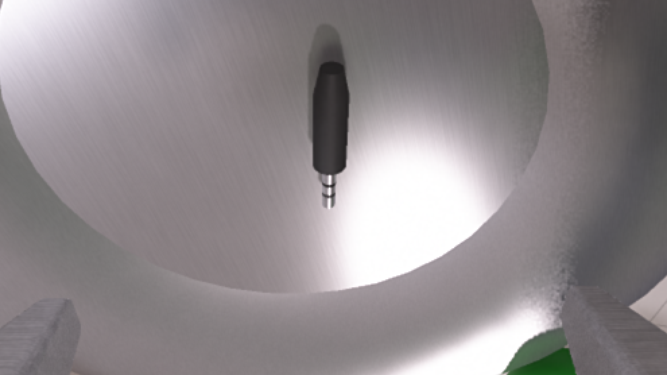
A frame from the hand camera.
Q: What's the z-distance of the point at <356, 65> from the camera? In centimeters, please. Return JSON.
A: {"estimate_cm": 14.8}
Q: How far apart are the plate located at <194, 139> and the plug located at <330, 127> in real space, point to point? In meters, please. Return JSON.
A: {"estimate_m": 0.036}
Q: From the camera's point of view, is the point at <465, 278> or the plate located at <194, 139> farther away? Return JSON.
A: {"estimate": "point at <465, 278>"}
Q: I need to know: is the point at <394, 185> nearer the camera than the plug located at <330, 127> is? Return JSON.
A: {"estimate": false}
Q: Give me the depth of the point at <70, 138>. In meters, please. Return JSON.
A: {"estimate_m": 0.163}
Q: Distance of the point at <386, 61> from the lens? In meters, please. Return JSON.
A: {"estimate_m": 0.147}
